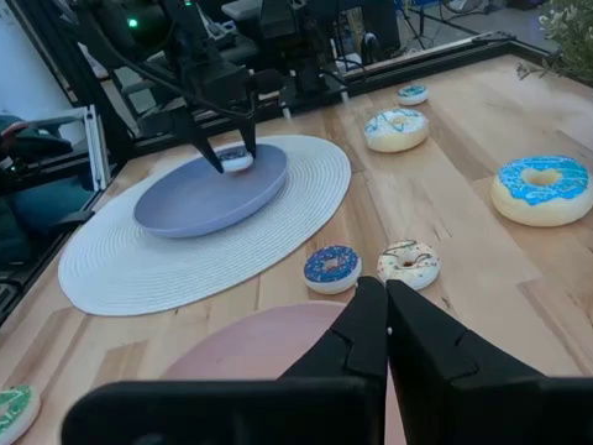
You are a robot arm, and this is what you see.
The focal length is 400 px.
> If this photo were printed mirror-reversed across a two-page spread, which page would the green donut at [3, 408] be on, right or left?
right
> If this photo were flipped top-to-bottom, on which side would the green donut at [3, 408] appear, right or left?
left
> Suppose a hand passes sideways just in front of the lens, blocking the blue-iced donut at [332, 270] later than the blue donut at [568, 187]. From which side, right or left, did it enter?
right
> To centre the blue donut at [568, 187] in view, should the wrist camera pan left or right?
right
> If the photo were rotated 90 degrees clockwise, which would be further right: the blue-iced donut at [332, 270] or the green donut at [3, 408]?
the blue-iced donut
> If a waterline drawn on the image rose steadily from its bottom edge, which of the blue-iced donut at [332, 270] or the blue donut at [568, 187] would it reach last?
the blue donut
